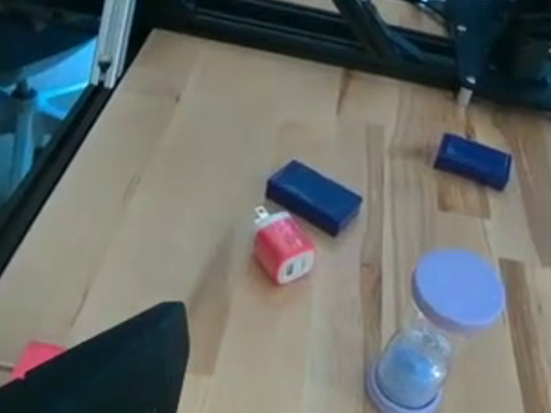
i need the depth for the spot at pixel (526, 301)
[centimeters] 39.2 cm
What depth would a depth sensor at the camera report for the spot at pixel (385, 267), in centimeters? 40.1 cm
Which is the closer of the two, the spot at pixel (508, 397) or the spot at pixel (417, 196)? The spot at pixel (508, 397)
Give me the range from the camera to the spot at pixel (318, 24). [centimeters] 59.7 cm
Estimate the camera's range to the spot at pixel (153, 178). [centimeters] 43.5 cm
